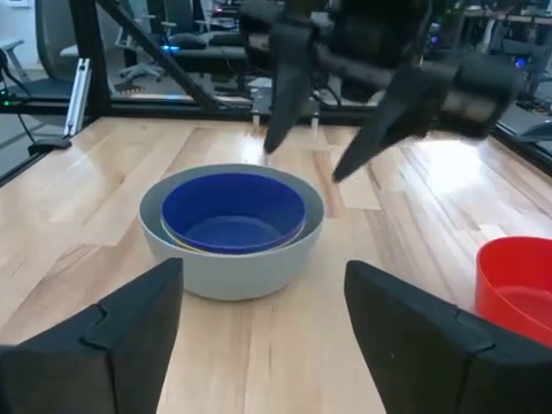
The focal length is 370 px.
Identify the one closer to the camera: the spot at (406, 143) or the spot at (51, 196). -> the spot at (51, 196)
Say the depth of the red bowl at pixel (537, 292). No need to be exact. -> Depth: 33 cm.
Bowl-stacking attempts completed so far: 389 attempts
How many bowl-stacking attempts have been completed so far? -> So far, 389 attempts have been completed.
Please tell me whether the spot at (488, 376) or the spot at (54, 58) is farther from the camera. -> Farther: the spot at (54, 58)
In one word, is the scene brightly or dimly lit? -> Brightly
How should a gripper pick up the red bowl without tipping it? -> Grasp it gently by the rim and lift it straight up, keeping it level.
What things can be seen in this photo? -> There are nested bowls, a red bowl, dark robot grippers, a wooden tabletop and office chairs in the background.
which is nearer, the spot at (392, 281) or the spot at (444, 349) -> It looks like the spot at (444, 349) is nearer.
